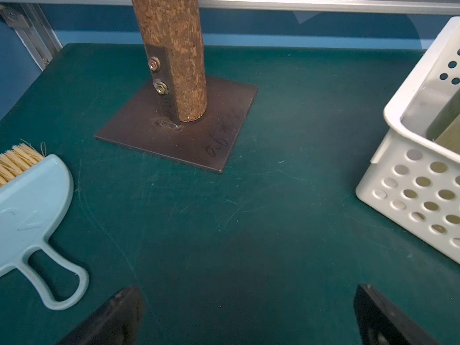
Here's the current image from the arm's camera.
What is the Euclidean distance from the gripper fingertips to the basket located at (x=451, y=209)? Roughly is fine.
roughly 15 cm
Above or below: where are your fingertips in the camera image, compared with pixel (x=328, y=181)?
below
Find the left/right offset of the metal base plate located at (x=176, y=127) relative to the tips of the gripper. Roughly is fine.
left by 8 cm
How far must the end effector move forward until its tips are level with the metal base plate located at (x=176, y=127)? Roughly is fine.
roughly 16 cm
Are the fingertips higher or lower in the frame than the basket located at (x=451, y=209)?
lower
